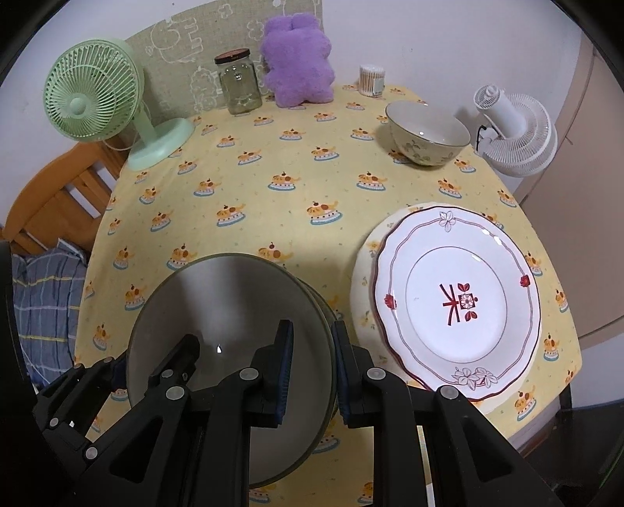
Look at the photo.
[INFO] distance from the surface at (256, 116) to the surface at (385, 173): 286 millimeters
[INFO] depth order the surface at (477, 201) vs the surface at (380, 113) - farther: the surface at (380, 113)
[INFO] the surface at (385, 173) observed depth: 299 millimeters
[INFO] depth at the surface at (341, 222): 265 millimeters
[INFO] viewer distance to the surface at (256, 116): 398 millimeters
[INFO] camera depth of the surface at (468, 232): 201 millimeters
